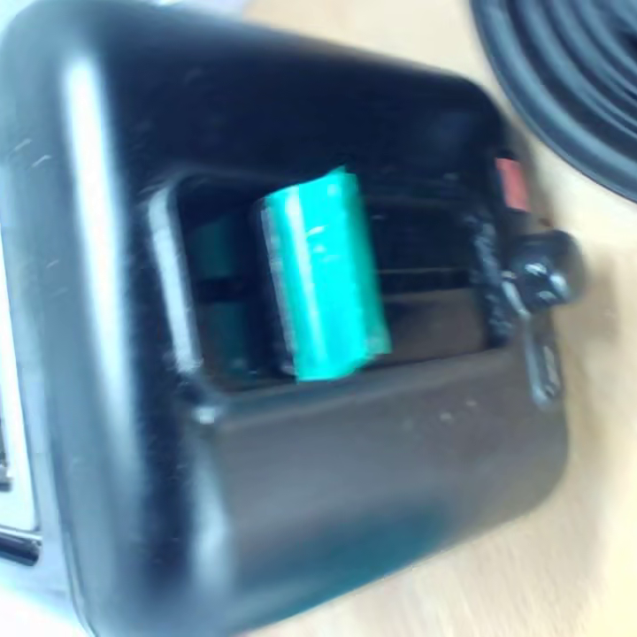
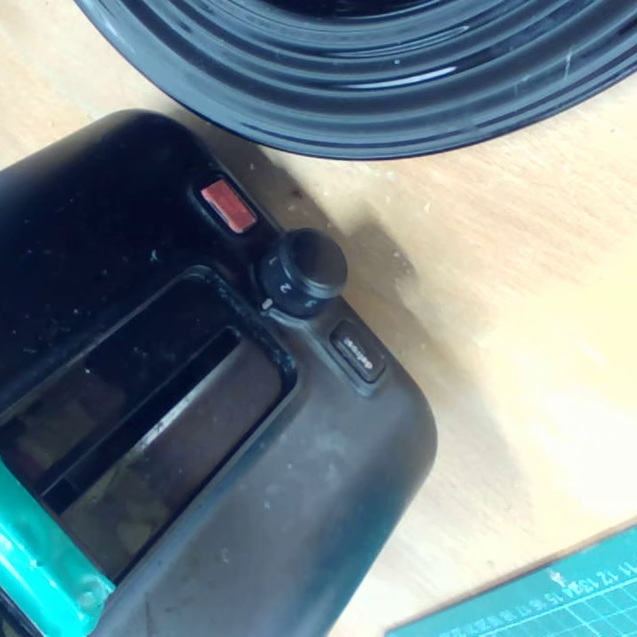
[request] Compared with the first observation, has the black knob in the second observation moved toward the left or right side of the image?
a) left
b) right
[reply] a)
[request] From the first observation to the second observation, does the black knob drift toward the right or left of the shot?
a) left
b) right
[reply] a)
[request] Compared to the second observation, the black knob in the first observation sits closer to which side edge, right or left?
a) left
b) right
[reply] b)
